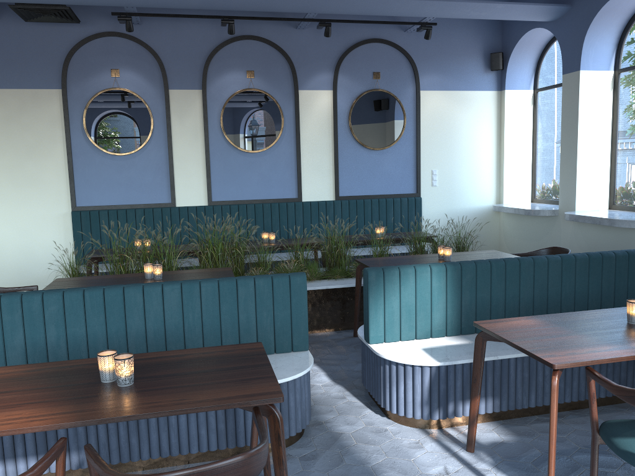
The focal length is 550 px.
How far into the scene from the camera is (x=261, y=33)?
734cm

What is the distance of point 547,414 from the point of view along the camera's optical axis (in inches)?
139

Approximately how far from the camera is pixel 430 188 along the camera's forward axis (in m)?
8.14

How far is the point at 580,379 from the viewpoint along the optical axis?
11.6 feet

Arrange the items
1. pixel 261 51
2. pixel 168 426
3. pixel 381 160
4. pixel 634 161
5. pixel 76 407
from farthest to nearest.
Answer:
pixel 381 160, pixel 261 51, pixel 634 161, pixel 168 426, pixel 76 407

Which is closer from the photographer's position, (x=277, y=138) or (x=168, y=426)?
(x=168, y=426)

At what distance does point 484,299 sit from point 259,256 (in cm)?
252

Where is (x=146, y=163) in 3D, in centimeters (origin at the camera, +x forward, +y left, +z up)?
(721, 225, 97)

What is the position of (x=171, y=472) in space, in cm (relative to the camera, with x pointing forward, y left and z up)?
(152, 40, -65)

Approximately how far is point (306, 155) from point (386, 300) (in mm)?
4407

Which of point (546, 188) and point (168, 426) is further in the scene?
point (546, 188)

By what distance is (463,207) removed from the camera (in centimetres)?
829

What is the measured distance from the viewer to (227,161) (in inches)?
293

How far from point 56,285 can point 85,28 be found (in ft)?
13.2

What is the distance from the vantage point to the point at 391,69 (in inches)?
307

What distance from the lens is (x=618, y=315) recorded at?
3.05 m

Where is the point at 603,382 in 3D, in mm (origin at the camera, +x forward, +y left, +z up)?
(2259, -1176, -592)

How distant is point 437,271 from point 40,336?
2458mm

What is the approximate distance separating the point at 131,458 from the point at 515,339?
6.85 ft

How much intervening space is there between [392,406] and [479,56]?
246 inches

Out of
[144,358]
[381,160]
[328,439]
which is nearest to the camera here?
[144,358]

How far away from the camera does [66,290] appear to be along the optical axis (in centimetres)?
318

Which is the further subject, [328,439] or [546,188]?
[546,188]
